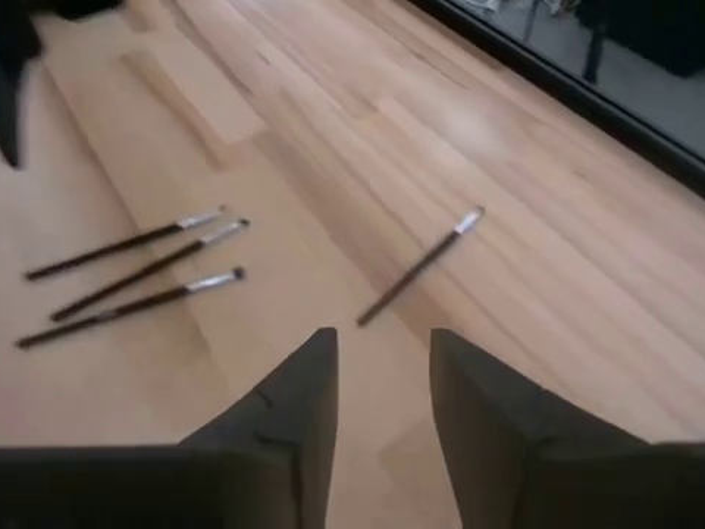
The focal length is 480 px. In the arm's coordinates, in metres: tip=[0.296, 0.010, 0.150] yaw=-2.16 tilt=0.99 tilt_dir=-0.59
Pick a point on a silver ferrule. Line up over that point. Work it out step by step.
Silver ferrule: at (466, 225)
Spot straight below the gripper: (359, 494)
Offset right in the picture ≈ 0.081 m
Offset up in the picture ≈ 0.184 m
Picture right, in the arm's axes = (cos(yaw), sin(yaw)) = (cos(-2.16), sin(-2.16)) = (-0.556, -0.831)
Picture up, in the arm's axes = (-sin(yaw), cos(yaw)) = (0.831, -0.556)
Move = offset right * picture right + offset up * picture up = 0.081 * (-0.556, -0.831) + 0.184 * (0.831, -0.556) = (0.108, -0.170) m
Target = tip + move = (0.296, 0.010) + (0.108, -0.170) = (0.404, -0.160) m
Distance to move = sqrt(0.108^2 + (-0.170)^2) = 0.201 m
Lined up before moving (within 0.02 m)? 0.201 >= 0.02, so no
